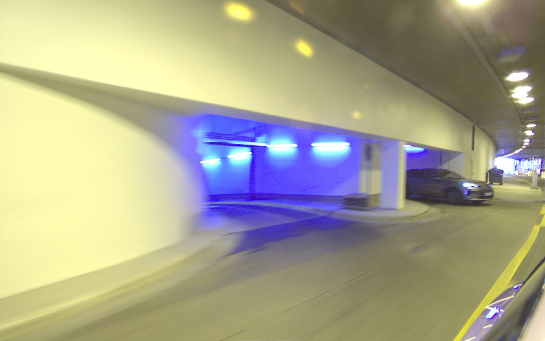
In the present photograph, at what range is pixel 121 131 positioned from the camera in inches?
160

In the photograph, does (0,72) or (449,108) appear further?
(449,108)

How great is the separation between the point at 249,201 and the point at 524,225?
9.84 meters

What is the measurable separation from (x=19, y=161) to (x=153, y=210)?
1.95 m

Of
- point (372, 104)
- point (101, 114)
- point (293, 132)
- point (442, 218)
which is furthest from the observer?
point (293, 132)

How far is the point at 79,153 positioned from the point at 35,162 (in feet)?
1.54

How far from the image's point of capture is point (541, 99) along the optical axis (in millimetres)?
12659

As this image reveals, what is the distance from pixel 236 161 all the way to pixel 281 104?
397 inches

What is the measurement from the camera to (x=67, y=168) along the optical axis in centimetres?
342

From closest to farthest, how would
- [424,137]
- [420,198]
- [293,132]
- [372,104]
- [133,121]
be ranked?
[133,121] < [372,104] < [424,137] < [293,132] < [420,198]

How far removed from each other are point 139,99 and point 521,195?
17669 mm

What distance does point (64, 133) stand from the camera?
341cm

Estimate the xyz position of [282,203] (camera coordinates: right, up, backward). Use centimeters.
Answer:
(56, -149, -1199)

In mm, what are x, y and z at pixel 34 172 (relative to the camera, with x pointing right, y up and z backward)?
(-2626, -51, -3158)

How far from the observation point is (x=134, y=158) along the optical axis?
4269mm

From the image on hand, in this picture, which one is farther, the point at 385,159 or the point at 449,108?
the point at 449,108

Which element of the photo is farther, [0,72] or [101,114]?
[101,114]

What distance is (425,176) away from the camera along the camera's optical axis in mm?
13732

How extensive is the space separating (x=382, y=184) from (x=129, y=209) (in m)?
8.39

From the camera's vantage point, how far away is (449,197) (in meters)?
12.5

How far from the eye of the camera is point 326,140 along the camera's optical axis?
11661 millimetres

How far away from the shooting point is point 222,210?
1053cm

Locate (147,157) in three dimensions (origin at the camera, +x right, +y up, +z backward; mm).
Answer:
(-1960, 152, -4542)
